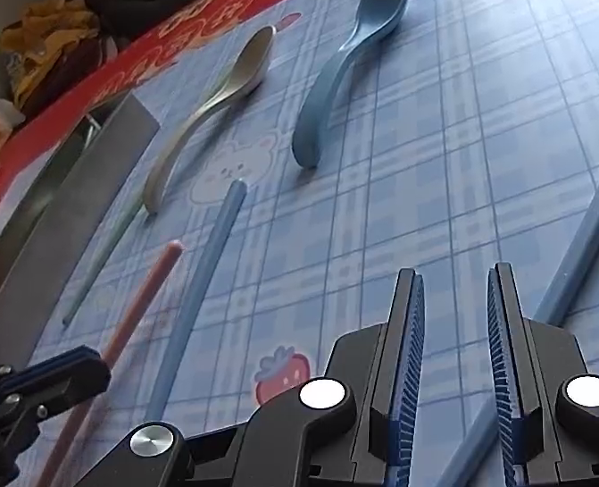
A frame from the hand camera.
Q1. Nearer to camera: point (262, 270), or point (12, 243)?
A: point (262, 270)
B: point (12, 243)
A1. A

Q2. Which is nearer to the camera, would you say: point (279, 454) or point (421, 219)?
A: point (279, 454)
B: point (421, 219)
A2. A

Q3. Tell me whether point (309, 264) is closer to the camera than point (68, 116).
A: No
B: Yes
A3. B

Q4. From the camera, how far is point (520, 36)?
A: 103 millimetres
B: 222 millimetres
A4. B

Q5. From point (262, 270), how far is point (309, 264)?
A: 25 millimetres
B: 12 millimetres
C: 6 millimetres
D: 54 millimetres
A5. A

